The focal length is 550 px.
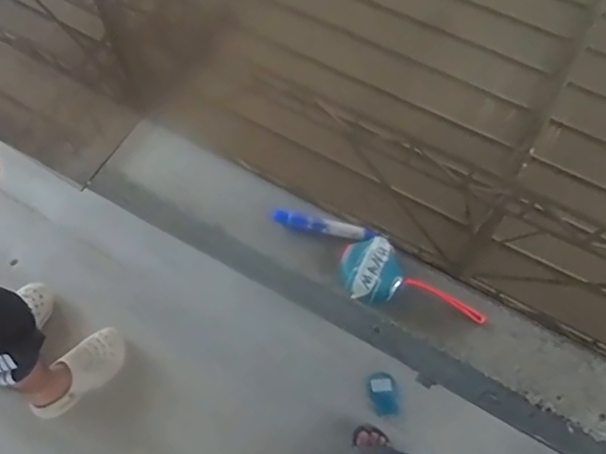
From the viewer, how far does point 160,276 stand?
5.062 ft

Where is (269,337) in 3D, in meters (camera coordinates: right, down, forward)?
(-0.092, 0.298, 1.493)

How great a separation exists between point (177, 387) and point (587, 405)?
3.247 ft

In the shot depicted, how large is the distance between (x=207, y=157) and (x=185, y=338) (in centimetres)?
80.3

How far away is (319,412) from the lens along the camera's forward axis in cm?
142.3

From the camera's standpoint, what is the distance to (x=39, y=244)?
5.108 feet

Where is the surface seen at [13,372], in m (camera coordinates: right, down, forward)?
(-0.558, 0.280, 1.022)

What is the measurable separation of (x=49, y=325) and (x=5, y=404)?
0.219 m

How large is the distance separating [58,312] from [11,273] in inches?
7.65

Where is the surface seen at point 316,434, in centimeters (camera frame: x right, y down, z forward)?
(3.2, 52.3, 139.7)

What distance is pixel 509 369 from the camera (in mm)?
673

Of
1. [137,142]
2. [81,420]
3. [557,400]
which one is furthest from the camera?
[81,420]

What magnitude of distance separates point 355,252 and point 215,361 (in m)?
0.863

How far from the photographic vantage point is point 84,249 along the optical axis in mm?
1568

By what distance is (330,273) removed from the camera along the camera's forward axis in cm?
72.0

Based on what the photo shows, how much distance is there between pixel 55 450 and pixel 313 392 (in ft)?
2.169

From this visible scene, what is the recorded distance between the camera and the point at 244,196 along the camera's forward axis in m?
0.754

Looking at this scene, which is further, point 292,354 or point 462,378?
point 292,354

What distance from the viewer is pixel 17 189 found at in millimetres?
1583

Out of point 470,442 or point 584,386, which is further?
point 470,442

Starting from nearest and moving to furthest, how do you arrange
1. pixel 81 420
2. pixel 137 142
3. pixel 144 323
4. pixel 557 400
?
pixel 557 400 → pixel 137 142 → pixel 81 420 → pixel 144 323

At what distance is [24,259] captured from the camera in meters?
1.531

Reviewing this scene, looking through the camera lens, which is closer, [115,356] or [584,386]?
[584,386]
